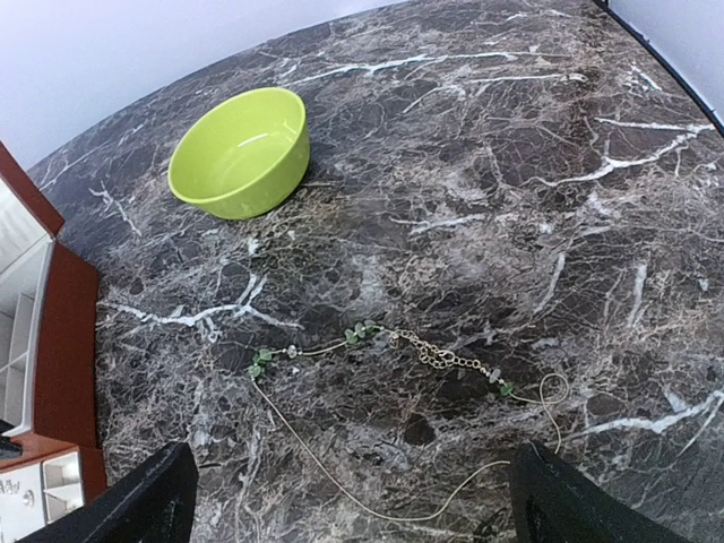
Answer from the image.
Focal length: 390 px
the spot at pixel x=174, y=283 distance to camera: 27.9 cm
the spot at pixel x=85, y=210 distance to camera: 37.8 cm
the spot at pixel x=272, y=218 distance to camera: 28.0 cm
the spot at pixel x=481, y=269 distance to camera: 21.6 cm
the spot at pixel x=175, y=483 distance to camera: 8.5 cm
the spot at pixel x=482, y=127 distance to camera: 26.6 cm
